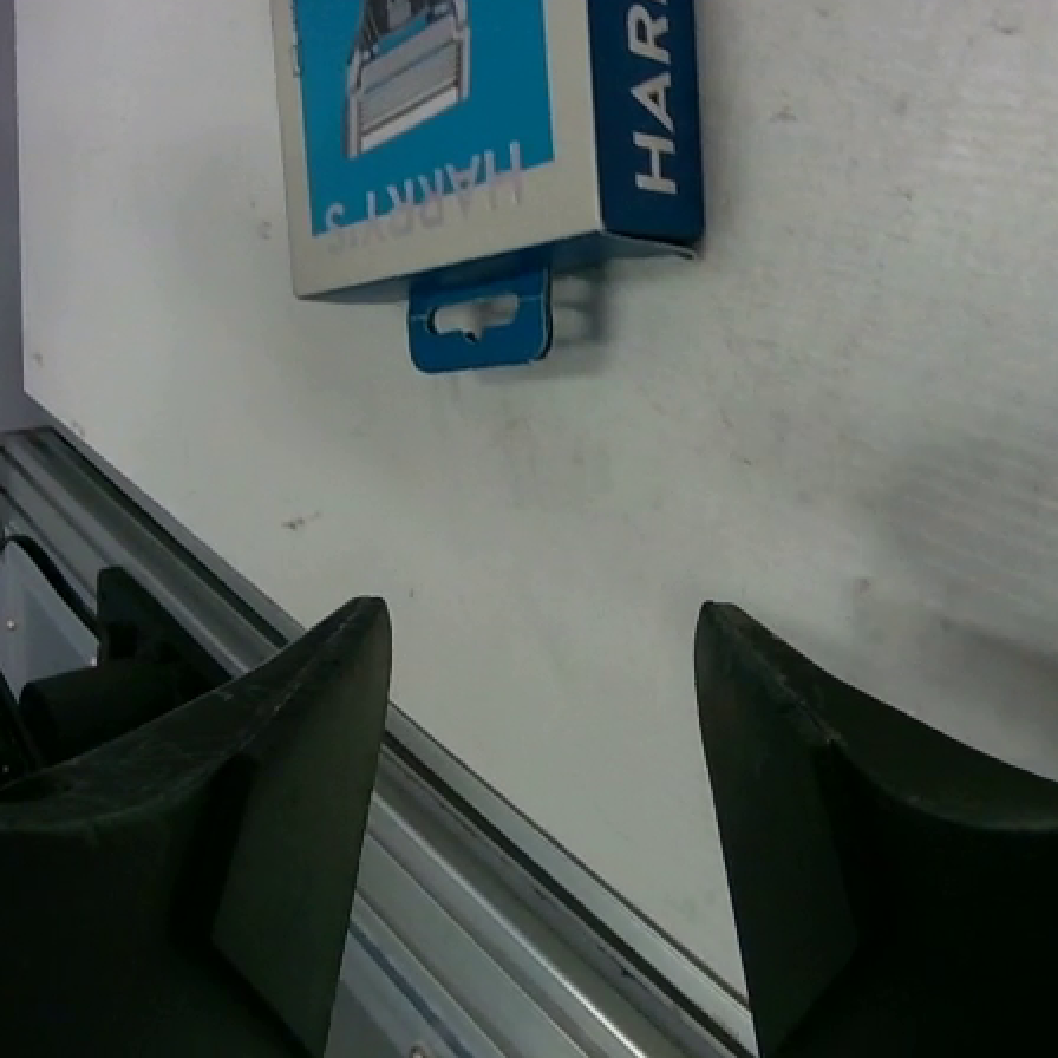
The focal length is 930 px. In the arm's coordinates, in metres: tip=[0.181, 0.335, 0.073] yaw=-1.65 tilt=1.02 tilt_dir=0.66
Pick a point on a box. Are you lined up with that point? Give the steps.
Box: at (492, 98)
Spot straight below the gripper: (771, 540)
Offset right in the picture ≈ -0.050 m
Offset up in the picture ≈ 0.090 m
Picture right, in the arm's axes = (cos(yaw), sin(yaw)) = (cos(-1.65), sin(-1.65)) = (-0.079, -0.997)
Picture up, in the arm's axes = (-sin(yaw), cos(yaw)) = (0.997, -0.079)
Move = offset right × picture right + offset up × picture up = -0.050 × (-0.079, -0.997) + 0.090 × (0.997, -0.079) = (0.094, 0.043) m
Target = tip + move = (0.181, 0.335) + (0.094, 0.043) = (0.275, 0.378) m
Distance to move = √(0.094² + 0.043²) = 0.103 m
Lined up (within 0.02 m)? 0.103 ≥ 0.02, so no
